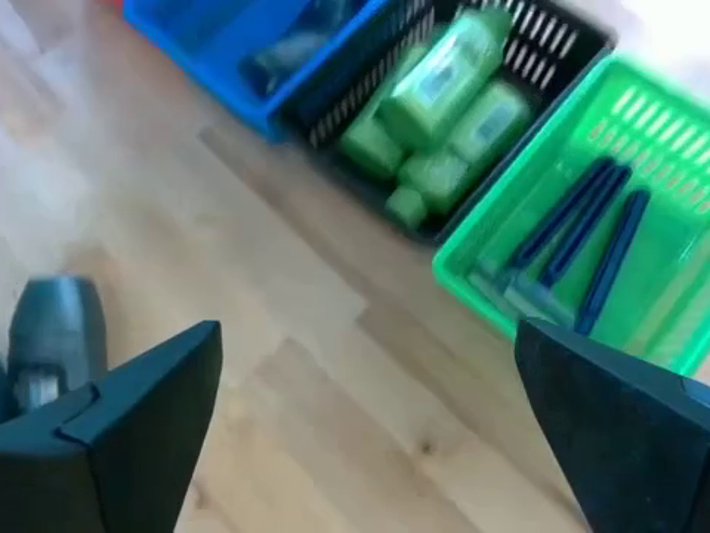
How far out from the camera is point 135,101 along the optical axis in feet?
1.027

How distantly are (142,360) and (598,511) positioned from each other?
3.42 inches

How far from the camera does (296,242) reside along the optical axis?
0.929 ft

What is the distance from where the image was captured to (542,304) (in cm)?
24.4

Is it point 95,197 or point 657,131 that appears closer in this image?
point 657,131

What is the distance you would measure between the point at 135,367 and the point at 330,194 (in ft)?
0.727

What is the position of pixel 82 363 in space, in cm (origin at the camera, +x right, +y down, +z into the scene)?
(-13.5, 4.8, 23.1)

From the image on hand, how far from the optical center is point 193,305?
0.273 m

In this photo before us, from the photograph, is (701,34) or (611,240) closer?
(611,240)

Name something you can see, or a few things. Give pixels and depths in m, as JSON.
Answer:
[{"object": "green tray", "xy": [633, 222], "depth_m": 0.268}]

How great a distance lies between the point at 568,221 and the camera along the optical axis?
0.278 metres

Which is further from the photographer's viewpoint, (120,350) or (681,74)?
(681,74)

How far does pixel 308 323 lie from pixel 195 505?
11.0cm

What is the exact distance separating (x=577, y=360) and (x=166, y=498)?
0.255 feet

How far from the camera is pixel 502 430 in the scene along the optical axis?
9.94 inches

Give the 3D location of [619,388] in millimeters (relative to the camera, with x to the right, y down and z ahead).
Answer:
(44, 20, 81)

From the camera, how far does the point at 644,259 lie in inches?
10.75

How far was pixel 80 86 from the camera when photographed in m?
0.317
